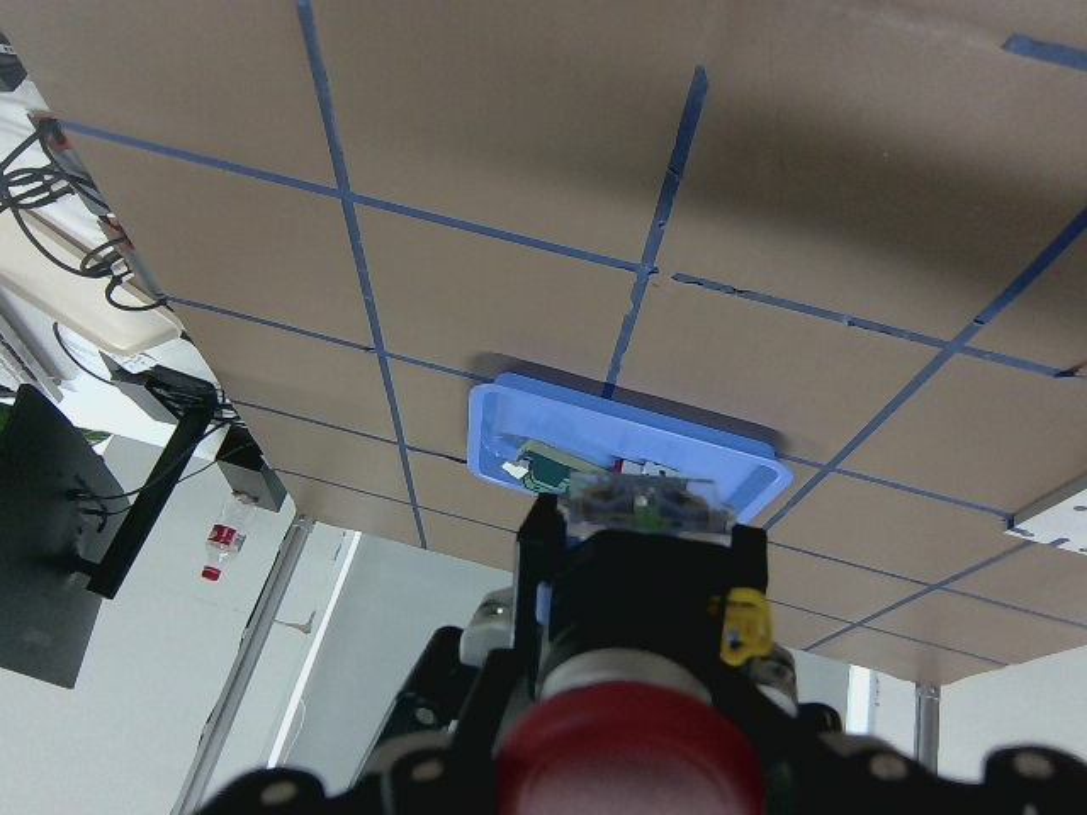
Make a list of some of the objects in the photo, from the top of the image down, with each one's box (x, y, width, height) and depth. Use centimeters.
1. blue plastic tray: [467, 374, 326, 149], 85.4 cm
2. black computer monitor: [0, 385, 129, 303], 110.8 cm
3. plastic bottle: [200, 492, 55, 90], 149.3 cm

